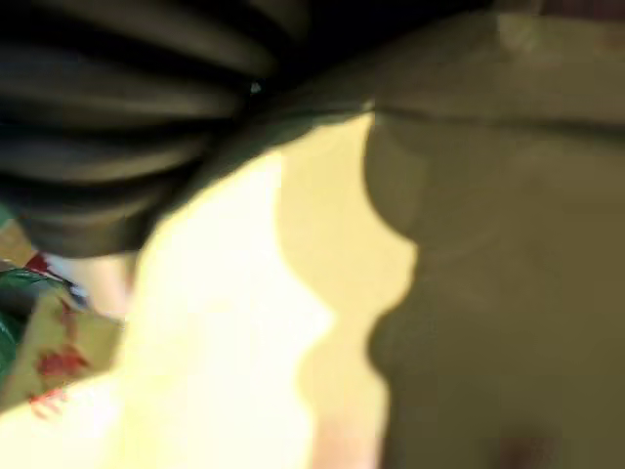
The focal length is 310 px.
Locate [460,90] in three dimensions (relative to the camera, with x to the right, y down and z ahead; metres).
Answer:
(0.040, -0.039, 0.077)

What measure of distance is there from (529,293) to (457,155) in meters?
0.03

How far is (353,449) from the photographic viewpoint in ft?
0.24

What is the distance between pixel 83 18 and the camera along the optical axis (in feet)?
0.24

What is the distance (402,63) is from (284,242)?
0.06m

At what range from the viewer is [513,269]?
61mm

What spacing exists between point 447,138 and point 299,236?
42 mm

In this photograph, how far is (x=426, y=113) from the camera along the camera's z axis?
7.5 centimetres

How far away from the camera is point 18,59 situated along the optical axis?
0.07m

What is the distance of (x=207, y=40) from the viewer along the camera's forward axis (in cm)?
6.2

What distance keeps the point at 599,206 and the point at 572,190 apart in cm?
1.1

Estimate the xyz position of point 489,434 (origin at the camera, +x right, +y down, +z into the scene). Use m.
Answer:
(0.042, 0.041, 0.068)

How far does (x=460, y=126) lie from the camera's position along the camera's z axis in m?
0.07

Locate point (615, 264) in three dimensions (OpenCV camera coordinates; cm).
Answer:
(7.1, 0.3, 6.9)

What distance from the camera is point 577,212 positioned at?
0.07m

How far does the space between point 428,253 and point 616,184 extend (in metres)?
0.04

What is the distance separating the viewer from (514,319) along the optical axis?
64 mm

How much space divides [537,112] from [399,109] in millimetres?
30
